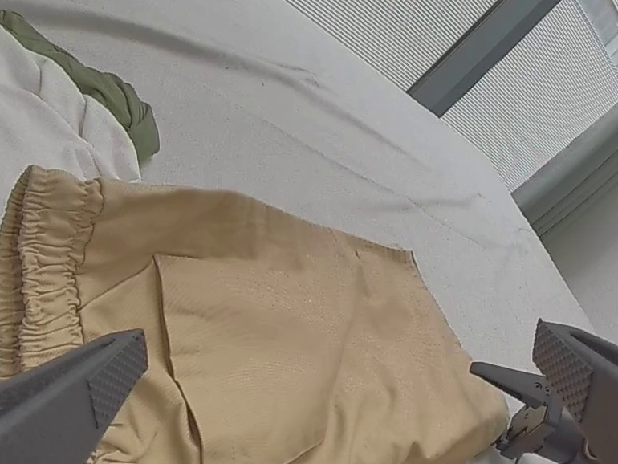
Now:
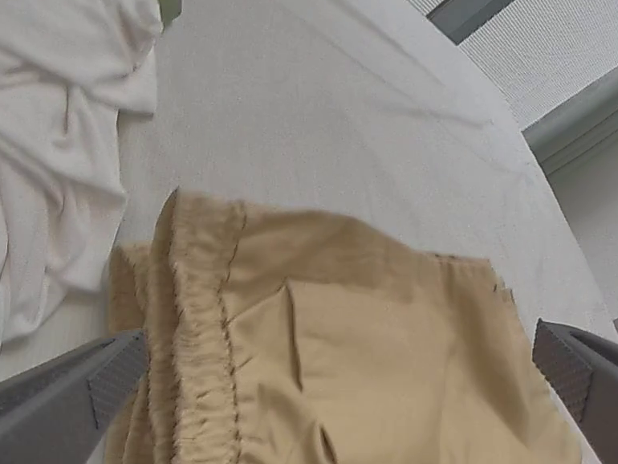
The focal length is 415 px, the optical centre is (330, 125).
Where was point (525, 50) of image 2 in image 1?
[511, 110]
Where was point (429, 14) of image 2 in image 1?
[410, 87]
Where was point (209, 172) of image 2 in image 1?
hidden
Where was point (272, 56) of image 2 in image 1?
[252, 174]
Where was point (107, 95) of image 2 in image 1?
hidden
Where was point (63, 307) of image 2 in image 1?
hidden
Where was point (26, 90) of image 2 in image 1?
hidden
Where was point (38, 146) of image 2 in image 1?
hidden
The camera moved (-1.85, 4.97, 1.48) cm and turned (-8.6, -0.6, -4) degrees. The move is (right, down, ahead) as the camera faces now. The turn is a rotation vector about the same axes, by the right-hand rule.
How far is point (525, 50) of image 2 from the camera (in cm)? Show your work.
Match in image 1: (511, 110)
Lens distortion: too large to triangulate
Depth by eye ≈ 151.0 cm
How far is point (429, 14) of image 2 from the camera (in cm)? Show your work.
Match in image 1: (410, 87)
Lens distortion: small
With the camera's turn undone = (410, 87) rotated by (8.6, 0.6, 4) degrees = (421, 29)
Disparity in y = 29 - 14 = 15 px
Pixels from centre = 29 - 125 = -96 px
Depth = (focal length × move down - pixels from centre × move ahead) / disparity = (415 × 4.97 - (-96) × 1.48) / 15 = (2062.55 - (-142.08)) / 15 = 2204.63 / 15 = 147.0 cm
